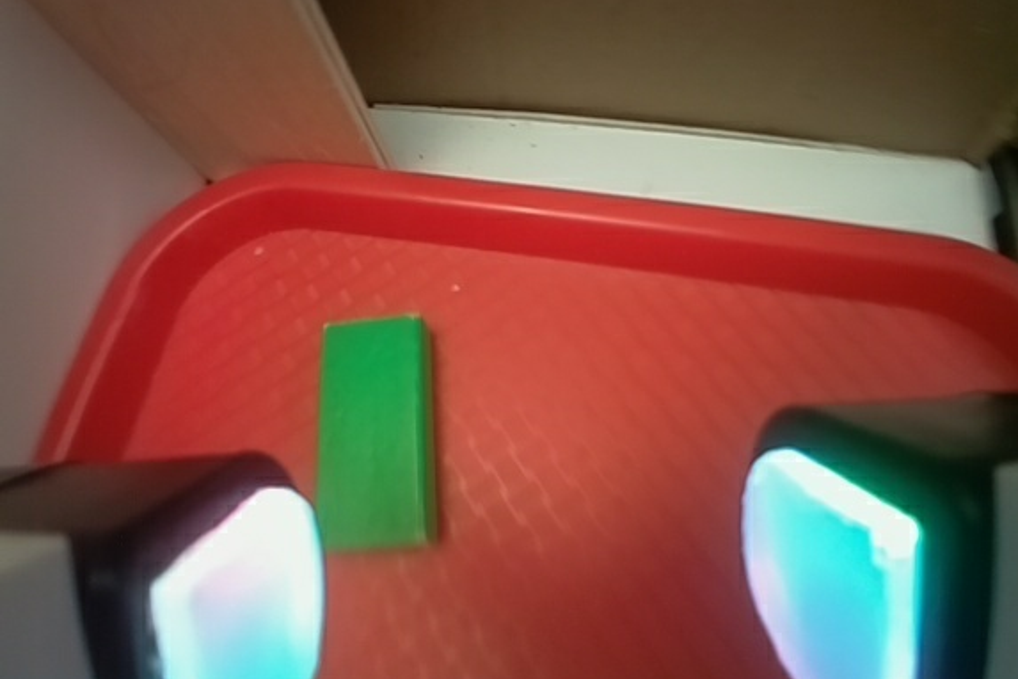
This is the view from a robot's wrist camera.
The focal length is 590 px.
(1) how wide would u say the green block is
(in m) Format: JSON
Solution: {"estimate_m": 0.032}
(2) how long is the green block
(in m) Format: JSON
Solution: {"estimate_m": 0.063}
